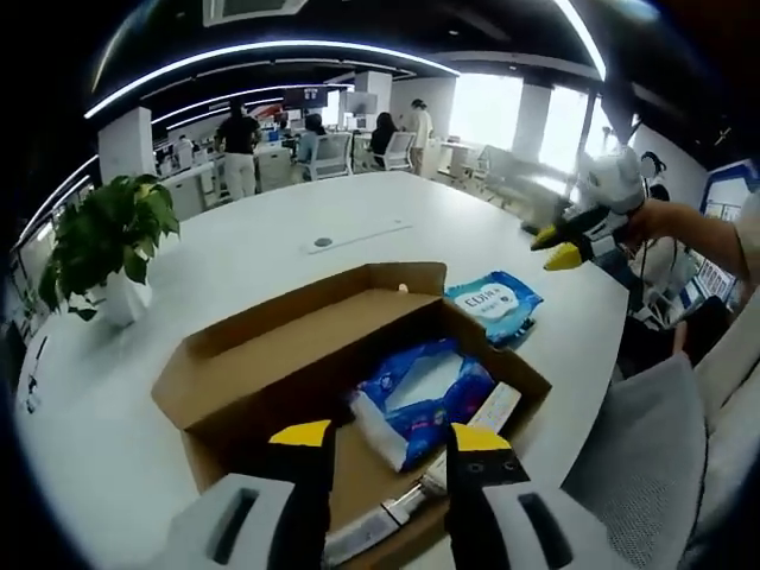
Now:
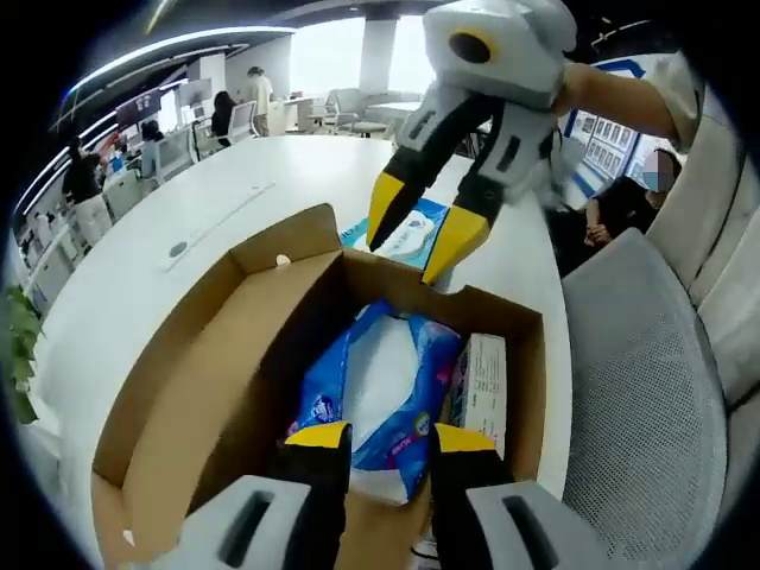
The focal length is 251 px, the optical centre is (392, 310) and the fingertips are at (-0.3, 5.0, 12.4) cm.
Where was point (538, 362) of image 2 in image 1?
[532, 413]
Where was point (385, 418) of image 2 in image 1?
[420, 400]
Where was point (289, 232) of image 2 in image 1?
[412, 271]
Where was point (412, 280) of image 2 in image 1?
[479, 335]
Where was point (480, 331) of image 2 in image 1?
[506, 382]
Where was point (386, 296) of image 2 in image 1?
[460, 337]
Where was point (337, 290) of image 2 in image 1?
[430, 320]
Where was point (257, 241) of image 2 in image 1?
[389, 268]
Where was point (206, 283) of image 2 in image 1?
[342, 279]
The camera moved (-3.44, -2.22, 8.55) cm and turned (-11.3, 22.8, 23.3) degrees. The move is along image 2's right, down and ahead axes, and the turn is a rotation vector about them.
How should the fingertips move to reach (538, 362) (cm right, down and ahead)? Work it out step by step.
In image 1: (532, 413)
Lens distortion: too large to triangulate
Estimated depth ≈ 13.8 cm
Right of the camera ≈ 9.3 cm
Down from the camera ≈ 3.4 cm
Offset = (right, down, depth) - fingertips = (9.3, 3.4, 13.8) - (-0.3, 5.0, 12.4) = (9.6, -1.6, 1.4) cm
Is that point where the fingertips would close? no
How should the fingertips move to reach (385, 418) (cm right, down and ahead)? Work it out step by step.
In image 1: (420, 400)
Lens distortion: small
Without the rotation = (420, 400) rotated by (11.3, -22.8, -23.3) degrees = (345, 351)
Disparity in y = 351 - 418 = -67 px
Pixels from centre = 351 - 310 = 41 px
Depth = (focal length × move down - pixels from centre × move ahead) / disparity = (251 × (-2.22) - 41 × 8.55) / (-67) = (-557.22 - 350.55) / (-67) = -907.77 / (-67) = 13.5 cm
Right of the camera ≈ -0.4 cm
Down from the camera ≈ 6.3 cm
Offset = (right, down, depth) - fingertips = (-0.4, 6.3, 13.5) - (-0.3, 5.0, 12.4) = (-0.1, 1.3, 1.1) cm
Is that point where the fingertips would close? maybe
